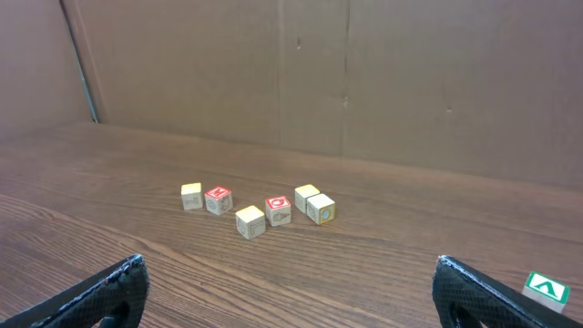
the white block located at 250,217 along-axis offset from fingertips: 260 millimetres
the white block located at 250,217 sideways correction: 54 millimetres left
the pale block located at 306,190 left-right relation to gripper: right
